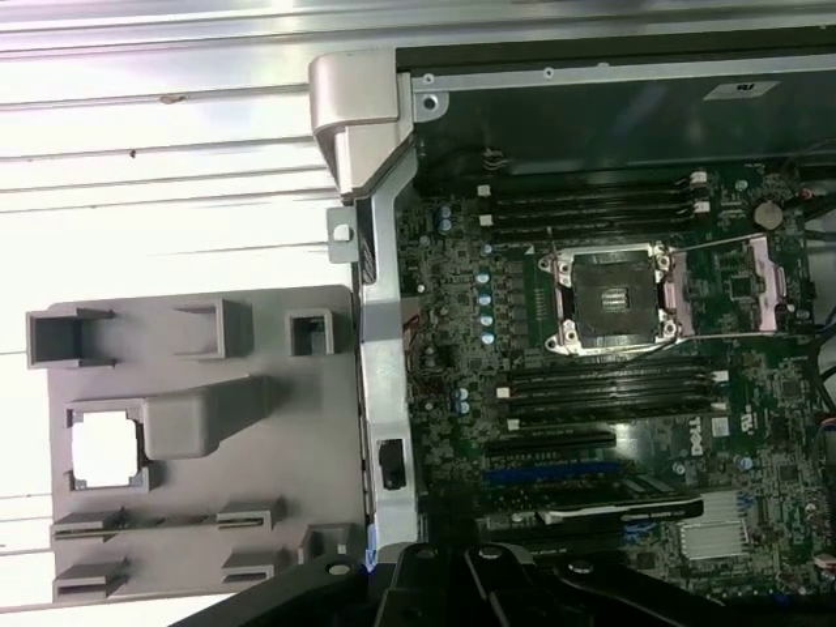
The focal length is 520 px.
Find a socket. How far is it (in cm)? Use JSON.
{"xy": [614, 298], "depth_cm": 35.8}
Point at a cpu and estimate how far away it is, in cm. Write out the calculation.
Pixel: (106, 448)
Endpoints: (102, 411), (106, 487)
Size in pixels = sqrt((106 - 102)**2 + (487 - 411)**2) = 76 px
Actual size ~ 5.1 cm
Depth = focal length * actual size / size in pixels = 520 * 5.1 / 76 = 34.9 cm
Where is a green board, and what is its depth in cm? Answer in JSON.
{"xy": [457, 328], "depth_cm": 35.8}
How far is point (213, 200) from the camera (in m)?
0.38
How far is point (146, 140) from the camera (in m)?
0.38
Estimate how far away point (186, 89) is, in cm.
37.9
